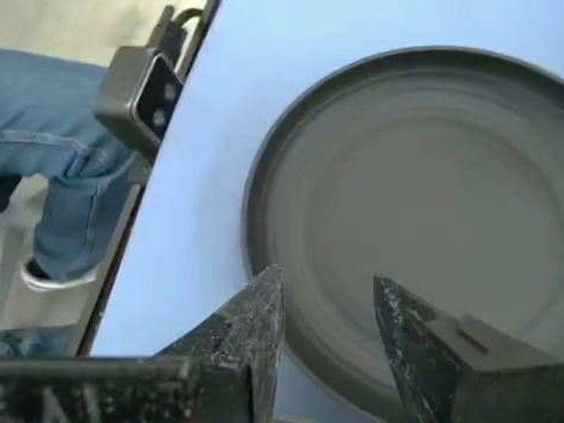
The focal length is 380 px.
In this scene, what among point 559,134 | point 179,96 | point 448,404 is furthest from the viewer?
point 179,96

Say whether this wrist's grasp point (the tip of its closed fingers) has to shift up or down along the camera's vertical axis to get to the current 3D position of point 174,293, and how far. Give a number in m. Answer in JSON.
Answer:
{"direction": "down", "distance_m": 0.025}

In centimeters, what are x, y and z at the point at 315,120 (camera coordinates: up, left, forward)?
(5.4, -2.0, 22.5)

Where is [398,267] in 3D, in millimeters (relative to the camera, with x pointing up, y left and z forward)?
(-29, -61, 196)

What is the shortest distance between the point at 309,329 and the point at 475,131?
0.14 metres

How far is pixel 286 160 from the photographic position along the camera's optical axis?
0.22m

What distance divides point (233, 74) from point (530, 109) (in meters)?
0.17

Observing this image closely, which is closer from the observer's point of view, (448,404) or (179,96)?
(448,404)

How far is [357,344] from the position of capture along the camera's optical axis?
186 millimetres

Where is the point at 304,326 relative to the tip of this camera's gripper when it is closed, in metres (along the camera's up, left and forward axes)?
(-0.038, 0.000, 0.082)

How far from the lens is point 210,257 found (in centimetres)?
21.0

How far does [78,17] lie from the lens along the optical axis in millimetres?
1168

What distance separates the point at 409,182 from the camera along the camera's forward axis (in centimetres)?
21.0

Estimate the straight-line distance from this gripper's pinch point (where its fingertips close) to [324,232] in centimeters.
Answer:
9.9

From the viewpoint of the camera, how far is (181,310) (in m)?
0.20

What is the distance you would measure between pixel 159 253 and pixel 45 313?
81.1cm

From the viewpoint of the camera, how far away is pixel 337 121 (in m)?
0.23

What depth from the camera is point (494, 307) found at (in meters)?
0.18

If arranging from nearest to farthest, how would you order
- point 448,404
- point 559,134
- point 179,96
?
1. point 448,404
2. point 559,134
3. point 179,96

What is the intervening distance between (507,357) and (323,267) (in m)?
0.14

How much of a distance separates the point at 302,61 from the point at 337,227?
11.2 cm

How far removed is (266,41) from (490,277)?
7.73 inches

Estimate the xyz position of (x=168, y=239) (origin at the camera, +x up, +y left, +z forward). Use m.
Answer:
(-0.016, 0.064, 0.215)

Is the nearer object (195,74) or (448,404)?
(448,404)

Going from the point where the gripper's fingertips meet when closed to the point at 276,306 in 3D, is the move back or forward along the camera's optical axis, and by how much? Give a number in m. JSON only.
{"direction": "back", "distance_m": 0.024}

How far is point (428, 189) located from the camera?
0.21 meters

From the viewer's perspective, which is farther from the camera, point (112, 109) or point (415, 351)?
point (112, 109)
